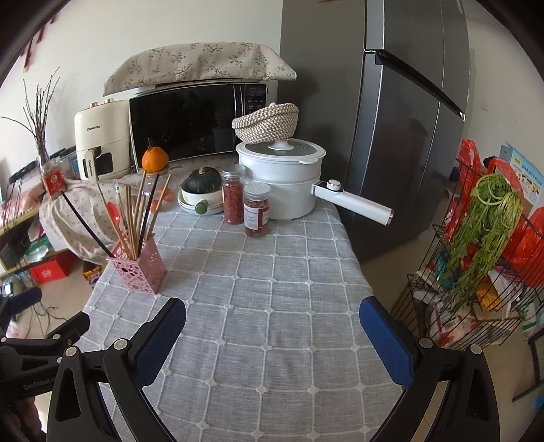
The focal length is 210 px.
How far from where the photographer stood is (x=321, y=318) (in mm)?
333

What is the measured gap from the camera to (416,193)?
0.743m

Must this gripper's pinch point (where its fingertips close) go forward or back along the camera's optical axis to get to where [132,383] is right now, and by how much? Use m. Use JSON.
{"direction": "back", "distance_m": 0.085}

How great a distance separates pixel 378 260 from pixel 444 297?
55.0cm

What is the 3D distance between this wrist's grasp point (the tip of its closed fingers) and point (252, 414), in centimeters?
21.0

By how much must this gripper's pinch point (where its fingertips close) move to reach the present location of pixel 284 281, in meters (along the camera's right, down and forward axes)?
(0.020, 0.044, 0.270)

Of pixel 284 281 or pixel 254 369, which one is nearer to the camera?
pixel 254 369

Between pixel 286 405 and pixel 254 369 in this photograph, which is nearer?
pixel 286 405

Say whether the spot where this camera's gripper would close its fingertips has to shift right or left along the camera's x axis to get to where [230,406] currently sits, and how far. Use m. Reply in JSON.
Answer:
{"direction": "left", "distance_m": 0.059}

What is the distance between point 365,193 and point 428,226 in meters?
0.816

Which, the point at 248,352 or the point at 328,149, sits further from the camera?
the point at 328,149

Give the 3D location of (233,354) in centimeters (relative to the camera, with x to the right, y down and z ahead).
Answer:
(-6.0, 17.2, 27.7)

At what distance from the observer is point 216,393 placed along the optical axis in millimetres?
224

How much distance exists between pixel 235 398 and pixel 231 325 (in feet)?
0.409

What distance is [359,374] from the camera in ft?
0.813

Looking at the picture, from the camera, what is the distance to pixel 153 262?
0.340 m

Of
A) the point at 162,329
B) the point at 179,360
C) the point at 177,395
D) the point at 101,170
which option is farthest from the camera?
the point at 101,170

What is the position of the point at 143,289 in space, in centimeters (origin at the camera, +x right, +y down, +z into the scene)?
(-24.8, 9.6, 33.8)

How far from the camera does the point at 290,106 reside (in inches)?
17.17

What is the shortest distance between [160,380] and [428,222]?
4.518 ft

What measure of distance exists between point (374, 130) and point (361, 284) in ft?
1.315

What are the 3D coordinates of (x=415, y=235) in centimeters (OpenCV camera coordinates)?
(81.0, -2.2, 99.8)

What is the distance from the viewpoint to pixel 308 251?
0.467 meters

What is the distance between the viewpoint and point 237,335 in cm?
30.3

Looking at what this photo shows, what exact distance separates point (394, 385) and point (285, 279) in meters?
0.282

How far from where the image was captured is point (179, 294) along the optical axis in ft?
1.166

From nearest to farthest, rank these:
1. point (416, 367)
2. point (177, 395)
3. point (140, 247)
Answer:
1. point (416, 367)
2. point (177, 395)
3. point (140, 247)
